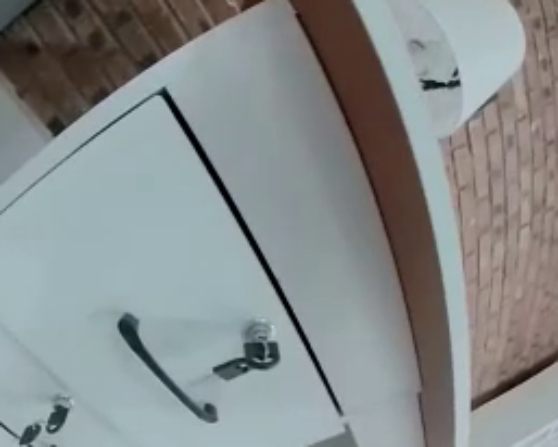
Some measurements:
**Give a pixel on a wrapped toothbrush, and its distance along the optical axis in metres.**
Not in frame.

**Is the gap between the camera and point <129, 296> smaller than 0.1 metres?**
No.

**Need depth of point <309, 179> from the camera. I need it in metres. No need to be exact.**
0.20

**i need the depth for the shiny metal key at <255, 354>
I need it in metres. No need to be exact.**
0.19

